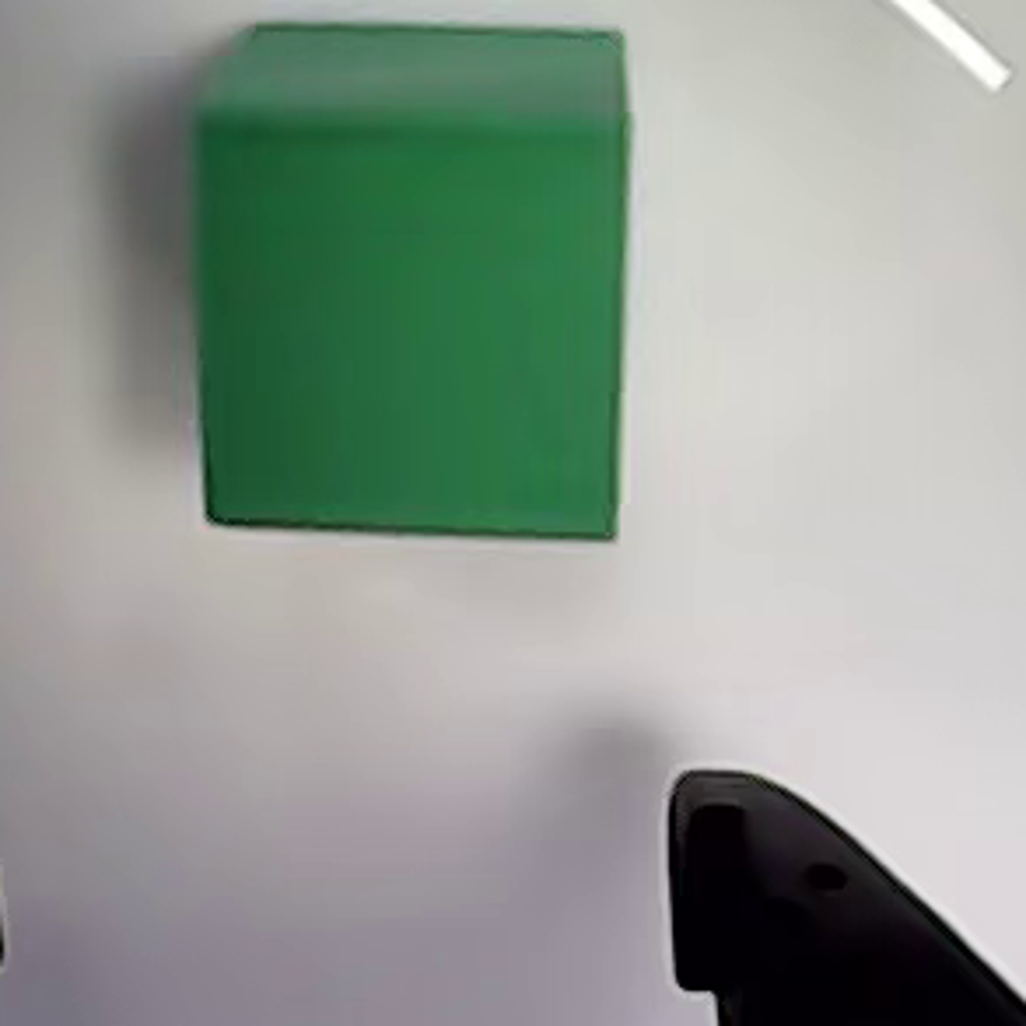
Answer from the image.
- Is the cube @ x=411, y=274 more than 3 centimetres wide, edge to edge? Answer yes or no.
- no
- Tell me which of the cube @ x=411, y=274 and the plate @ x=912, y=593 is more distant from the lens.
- the plate
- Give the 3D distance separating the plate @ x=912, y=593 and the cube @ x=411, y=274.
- 4.2 centimetres
